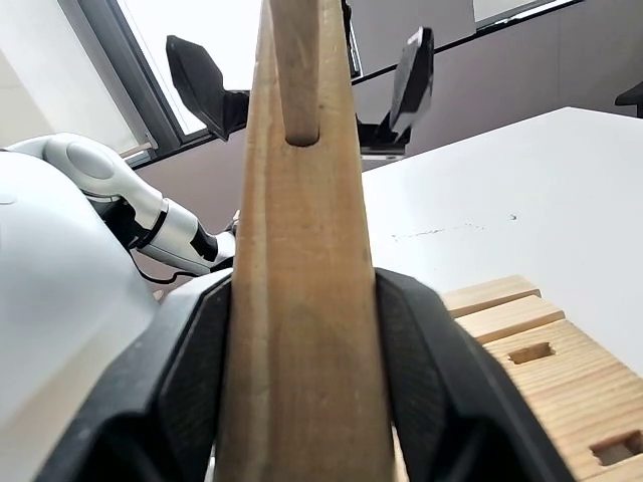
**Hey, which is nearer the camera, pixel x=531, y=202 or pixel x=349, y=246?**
pixel x=349, y=246

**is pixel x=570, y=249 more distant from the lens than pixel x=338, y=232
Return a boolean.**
true

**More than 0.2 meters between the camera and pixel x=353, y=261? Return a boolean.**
false

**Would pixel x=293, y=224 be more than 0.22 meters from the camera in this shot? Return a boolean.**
false

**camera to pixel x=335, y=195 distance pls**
about 0.095 meters

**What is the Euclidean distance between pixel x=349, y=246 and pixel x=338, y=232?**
about 0.005 meters

